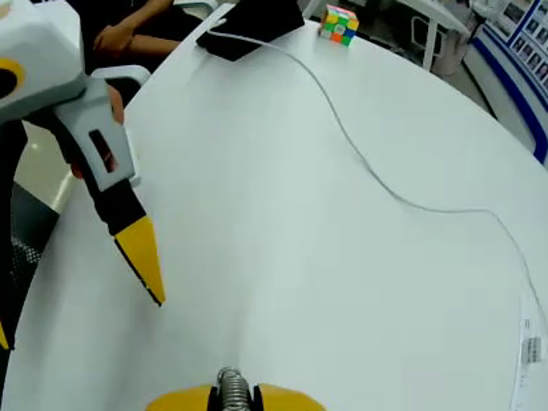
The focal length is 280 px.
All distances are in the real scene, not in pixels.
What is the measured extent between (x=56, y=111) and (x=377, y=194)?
27.8 cm

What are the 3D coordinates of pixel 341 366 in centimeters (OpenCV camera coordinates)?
(5.7, 12.3, 19.0)

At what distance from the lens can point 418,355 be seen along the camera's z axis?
206mm

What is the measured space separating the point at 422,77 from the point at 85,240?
0.603m

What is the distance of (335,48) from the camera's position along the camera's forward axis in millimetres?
428

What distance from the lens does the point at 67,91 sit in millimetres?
103

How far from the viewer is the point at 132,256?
12.5 centimetres

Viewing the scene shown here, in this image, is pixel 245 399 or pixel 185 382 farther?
pixel 185 382

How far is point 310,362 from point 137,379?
0.431 ft

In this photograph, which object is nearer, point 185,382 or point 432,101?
point 185,382

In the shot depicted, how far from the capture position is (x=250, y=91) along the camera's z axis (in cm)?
31.8

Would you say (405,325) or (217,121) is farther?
(217,121)

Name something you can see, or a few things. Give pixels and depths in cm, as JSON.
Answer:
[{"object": "spring", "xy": [232, 409], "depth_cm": 8.5}]

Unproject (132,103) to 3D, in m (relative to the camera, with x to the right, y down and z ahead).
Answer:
(-0.156, -0.125, 0.279)

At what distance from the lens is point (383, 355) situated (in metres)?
0.201

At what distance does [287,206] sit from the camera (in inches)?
9.76

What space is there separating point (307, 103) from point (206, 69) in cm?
13.5

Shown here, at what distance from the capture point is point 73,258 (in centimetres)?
18.6
